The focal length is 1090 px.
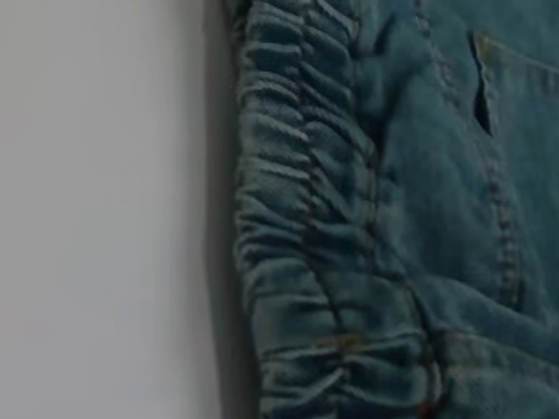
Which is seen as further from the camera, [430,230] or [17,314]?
[430,230]

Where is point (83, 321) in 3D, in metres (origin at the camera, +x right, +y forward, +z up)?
(-0.041, 0.229, -0.024)

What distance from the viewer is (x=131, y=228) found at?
9.86 inches

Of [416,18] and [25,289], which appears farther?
[416,18]

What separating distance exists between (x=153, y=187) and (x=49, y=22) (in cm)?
4.6

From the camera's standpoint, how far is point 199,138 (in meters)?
0.281

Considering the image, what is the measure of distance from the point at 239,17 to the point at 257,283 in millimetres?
84

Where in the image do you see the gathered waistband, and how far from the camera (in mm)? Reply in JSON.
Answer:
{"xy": [316, 307], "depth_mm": 265}

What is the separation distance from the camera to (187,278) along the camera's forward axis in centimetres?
25.9

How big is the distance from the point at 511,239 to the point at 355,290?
3.68 inches

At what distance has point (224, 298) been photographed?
26.7cm

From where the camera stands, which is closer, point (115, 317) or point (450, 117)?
point (115, 317)

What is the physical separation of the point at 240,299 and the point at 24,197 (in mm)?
65

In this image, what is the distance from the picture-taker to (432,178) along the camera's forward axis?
31.9 centimetres

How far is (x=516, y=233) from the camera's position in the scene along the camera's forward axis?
1.163 ft

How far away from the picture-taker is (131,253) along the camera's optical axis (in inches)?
9.76

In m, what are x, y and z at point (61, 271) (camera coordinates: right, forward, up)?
(-0.046, 0.230, -0.013)

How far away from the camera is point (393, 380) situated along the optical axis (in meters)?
0.263
